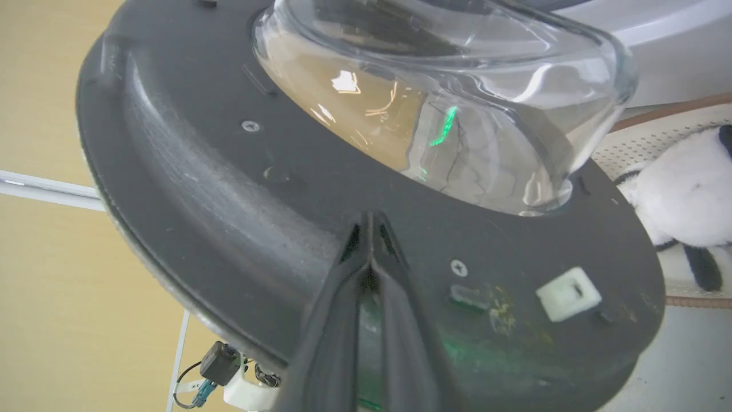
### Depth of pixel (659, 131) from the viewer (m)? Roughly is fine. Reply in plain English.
The camera is separated from pixel (659, 131) by 0.37 m.

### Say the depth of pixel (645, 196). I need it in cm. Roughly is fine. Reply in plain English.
The distance between the lens and pixel (645, 196) is 38 cm.

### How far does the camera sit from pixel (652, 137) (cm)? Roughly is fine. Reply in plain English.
The camera sees pixel (652, 137) at a depth of 39 cm.

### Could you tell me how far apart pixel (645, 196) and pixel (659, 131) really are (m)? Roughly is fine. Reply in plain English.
From pixel (645, 196) to pixel (659, 131) it is 0.09 m.

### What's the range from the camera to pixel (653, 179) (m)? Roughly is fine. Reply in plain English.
Seen from the camera, pixel (653, 179) lies at a depth of 0.37 m.

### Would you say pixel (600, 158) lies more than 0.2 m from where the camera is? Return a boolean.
True

